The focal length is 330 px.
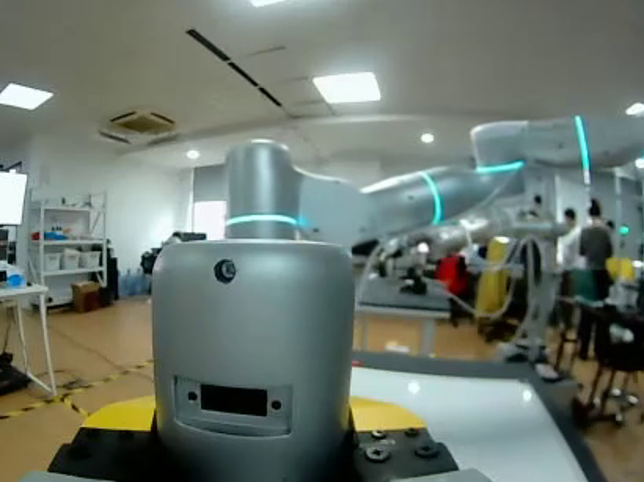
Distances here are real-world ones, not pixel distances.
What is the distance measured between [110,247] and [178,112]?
2.522 metres

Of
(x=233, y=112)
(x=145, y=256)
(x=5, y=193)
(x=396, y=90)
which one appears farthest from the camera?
(x=145, y=256)

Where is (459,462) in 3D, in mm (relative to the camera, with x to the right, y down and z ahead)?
(204, 291, 353)

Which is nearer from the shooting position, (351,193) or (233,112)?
(351,193)

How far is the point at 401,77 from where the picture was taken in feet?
9.743

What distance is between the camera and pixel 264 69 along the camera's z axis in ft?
9.264

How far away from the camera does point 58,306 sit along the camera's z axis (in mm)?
3396

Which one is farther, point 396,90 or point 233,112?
point 233,112

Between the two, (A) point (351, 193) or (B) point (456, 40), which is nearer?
(A) point (351, 193)

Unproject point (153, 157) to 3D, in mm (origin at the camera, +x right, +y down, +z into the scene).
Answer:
(-2789, -1454, 4973)

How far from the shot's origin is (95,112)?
3115 millimetres

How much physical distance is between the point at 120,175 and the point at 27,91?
258.0 centimetres

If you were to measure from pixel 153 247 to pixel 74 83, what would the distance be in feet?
11.169

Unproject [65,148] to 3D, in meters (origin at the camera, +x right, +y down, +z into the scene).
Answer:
(-3.717, -1.469, 3.719)

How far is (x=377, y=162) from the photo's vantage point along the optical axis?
17.273 feet

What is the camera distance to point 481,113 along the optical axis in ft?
11.825

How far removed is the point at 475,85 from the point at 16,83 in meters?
4.601

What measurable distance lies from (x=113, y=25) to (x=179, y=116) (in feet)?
6.723

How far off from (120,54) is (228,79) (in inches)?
44.01

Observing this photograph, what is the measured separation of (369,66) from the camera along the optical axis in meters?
2.791

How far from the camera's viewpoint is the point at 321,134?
4524mm

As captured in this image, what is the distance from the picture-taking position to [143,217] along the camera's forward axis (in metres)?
5.071

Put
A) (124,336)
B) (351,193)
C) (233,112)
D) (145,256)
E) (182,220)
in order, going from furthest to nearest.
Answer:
(182,220)
(145,256)
(233,112)
(124,336)
(351,193)
